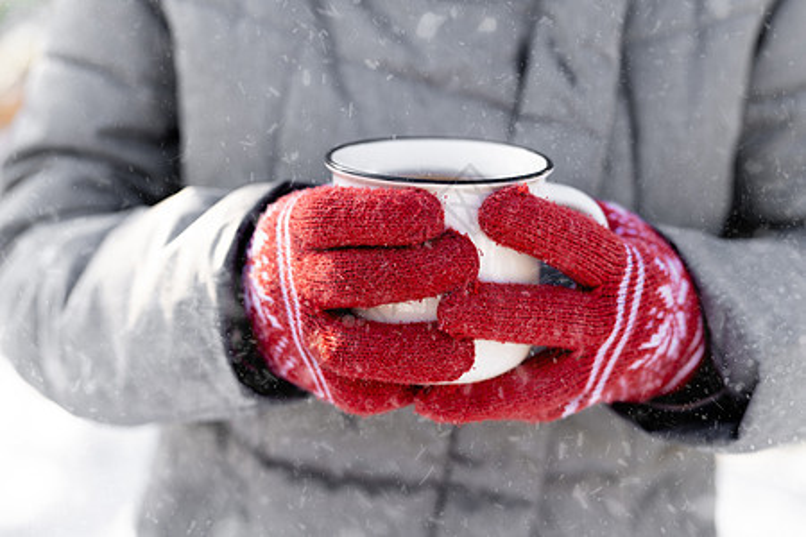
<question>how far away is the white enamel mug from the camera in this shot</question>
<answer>about 38 cm</answer>
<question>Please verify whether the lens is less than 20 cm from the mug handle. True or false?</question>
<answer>false</answer>
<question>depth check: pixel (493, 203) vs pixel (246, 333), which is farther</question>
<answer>pixel (246, 333)</answer>
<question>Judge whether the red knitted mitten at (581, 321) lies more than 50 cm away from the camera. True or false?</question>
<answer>false</answer>
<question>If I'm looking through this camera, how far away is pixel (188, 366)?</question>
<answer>about 45 cm</answer>
